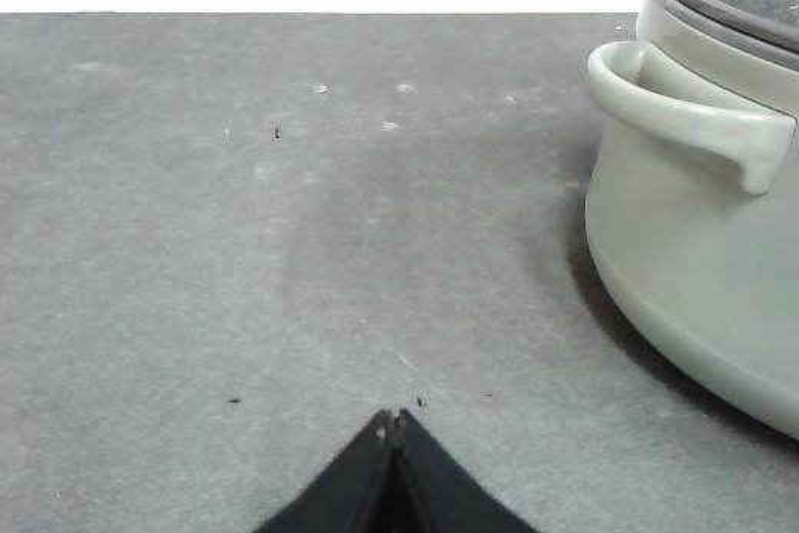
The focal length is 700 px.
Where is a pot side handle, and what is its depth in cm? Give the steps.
Pixel: (655, 106)
Endpoints: (589, 60), (781, 161)
Apparent span = √((781 − 589)² + (161 − 60)²) = 217 px
Actual span ≈ 6.6 cm
Distance = focal length × actual span / apparent span = 700 × 6.6 / 217 = 21.3 cm
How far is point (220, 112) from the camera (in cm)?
48.9
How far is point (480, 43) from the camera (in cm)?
62.0
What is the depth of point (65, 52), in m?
0.580
